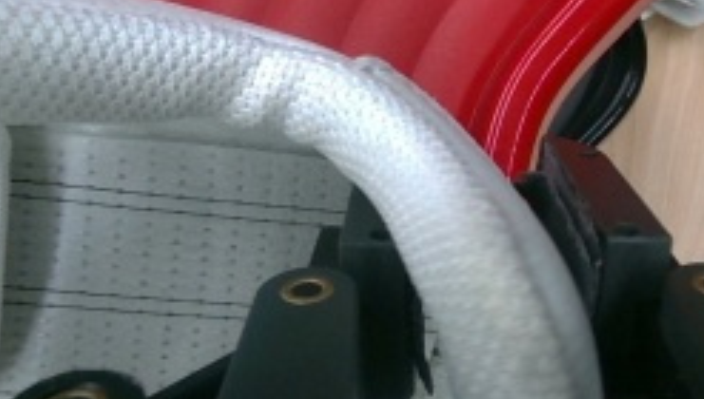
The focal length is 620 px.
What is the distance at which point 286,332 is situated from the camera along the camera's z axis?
7.1 centimetres

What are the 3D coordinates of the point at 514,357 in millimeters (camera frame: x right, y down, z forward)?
(19, 19, 71)

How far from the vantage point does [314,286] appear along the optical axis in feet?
0.27

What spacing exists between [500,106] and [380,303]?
0.09m

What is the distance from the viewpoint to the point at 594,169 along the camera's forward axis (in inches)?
3.77

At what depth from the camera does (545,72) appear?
0.15m

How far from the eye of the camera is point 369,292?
0.09 metres

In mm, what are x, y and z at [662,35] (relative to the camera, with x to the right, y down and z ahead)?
(224, -119, 421)

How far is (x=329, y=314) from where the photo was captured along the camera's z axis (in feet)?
0.24

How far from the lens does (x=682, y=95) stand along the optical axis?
0.41 meters

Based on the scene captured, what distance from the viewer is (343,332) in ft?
0.23

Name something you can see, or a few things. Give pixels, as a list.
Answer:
- shoe [186,255]

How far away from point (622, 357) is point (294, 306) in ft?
0.14

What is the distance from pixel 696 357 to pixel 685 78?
0.42 m

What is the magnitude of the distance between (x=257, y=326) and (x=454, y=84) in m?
0.11
